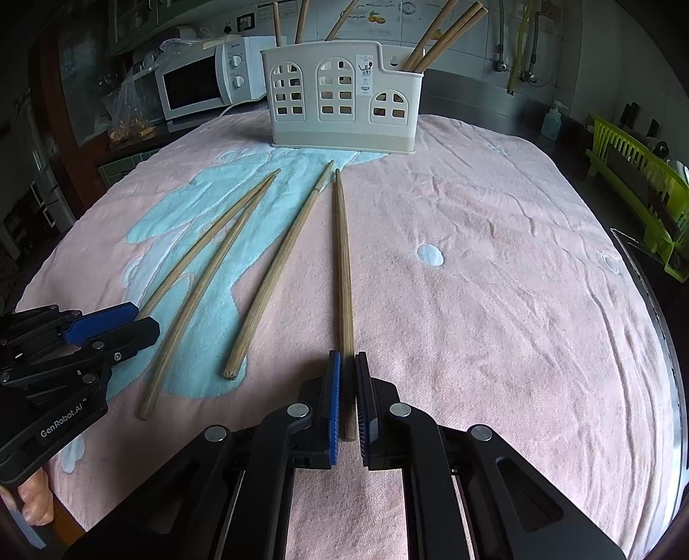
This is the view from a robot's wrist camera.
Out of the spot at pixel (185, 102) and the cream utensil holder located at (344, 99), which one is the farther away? spot at pixel (185, 102)
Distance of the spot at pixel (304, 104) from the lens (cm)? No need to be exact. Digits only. 26
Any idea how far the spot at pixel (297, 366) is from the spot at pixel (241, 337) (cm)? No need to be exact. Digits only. 4
